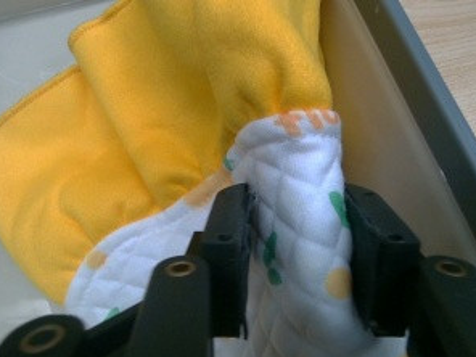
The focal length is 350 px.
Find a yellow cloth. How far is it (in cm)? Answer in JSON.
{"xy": [108, 142], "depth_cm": 13.8}
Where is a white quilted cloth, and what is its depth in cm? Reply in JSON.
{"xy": [307, 346], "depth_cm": 7.4}
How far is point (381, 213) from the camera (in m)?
0.072
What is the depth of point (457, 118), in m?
0.086
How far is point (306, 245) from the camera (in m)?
0.081
